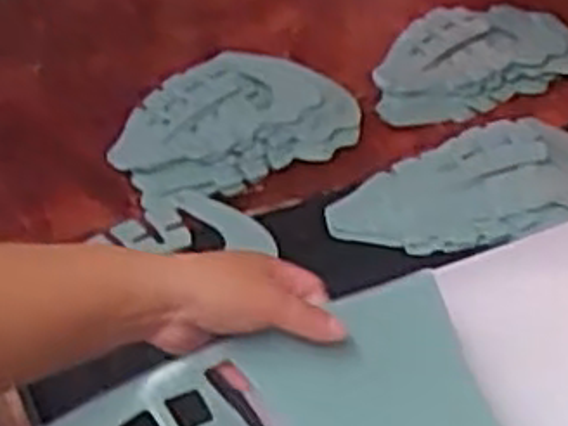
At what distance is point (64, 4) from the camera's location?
1.122m

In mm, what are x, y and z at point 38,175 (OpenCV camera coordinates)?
(-195, -29, 914)

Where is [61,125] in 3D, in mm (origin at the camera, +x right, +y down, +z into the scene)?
(-187, -73, 964)

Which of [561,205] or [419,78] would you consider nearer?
[561,205]

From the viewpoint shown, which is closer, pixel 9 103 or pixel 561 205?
pixel 561 205

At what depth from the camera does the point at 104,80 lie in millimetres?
1037

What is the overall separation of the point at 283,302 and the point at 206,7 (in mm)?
607

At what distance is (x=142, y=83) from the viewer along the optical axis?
3.367 ft

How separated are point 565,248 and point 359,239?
0.150 m

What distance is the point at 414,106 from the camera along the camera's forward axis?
1.001 m

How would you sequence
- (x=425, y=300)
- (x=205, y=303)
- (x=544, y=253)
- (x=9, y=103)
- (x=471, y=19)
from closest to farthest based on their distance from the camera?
(x=205, y=303) → (x=425, y=300) → (x=544, y=253) → (x=9, y=103) → (x=471, y=19)

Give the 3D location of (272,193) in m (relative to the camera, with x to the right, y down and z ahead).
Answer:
(-0.009, -0.016, 0.894)

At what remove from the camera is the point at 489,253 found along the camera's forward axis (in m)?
0.812

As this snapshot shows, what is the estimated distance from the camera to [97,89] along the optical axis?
3.360 feet

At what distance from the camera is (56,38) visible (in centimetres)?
107.9

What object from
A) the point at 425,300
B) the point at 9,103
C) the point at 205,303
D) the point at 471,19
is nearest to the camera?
the point at 205,303

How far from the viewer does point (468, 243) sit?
0.845 meters

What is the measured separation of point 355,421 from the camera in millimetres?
655

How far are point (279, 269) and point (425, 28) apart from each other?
0.482 meters

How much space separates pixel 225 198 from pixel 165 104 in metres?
0.120

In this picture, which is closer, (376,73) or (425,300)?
(425,300)

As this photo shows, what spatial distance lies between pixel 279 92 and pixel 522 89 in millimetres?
221
